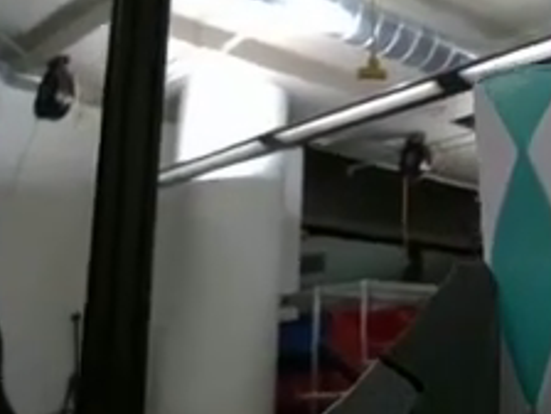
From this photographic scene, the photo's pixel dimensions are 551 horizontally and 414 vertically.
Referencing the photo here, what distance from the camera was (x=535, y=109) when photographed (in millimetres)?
93

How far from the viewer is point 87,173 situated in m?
4.857

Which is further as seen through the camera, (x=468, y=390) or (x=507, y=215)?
(x=507, y=215)

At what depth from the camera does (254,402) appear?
4.412m

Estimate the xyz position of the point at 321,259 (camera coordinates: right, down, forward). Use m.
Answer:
(0.338, 0.369, 5.681)

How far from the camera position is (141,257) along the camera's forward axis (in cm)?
61.0

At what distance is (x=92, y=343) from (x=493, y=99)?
0.531 m

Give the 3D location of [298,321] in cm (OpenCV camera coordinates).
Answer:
(16.6, 70.0, 503.8)

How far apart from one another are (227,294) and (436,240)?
2.006m

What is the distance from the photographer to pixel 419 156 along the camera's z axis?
5.841 m

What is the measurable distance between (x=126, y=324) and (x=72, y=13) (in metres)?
3.891

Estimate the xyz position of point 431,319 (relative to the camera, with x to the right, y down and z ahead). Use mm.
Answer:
(17, 12, 85)

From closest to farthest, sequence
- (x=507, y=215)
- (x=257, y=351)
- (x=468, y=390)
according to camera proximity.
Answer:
(x=468, y=390)
(x=507, y=215)
(x=257, y=351)

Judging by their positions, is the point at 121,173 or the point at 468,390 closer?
the point at 468,390

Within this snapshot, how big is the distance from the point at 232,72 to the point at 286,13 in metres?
1.202

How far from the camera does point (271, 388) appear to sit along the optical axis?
4.536 meters

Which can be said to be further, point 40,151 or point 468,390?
point 40,151

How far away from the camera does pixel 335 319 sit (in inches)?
191.72

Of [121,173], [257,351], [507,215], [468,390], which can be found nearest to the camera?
[468,390]

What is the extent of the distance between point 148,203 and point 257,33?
3409 mm

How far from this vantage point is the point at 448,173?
594.9 centimetres

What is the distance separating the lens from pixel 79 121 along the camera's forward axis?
490.6cm
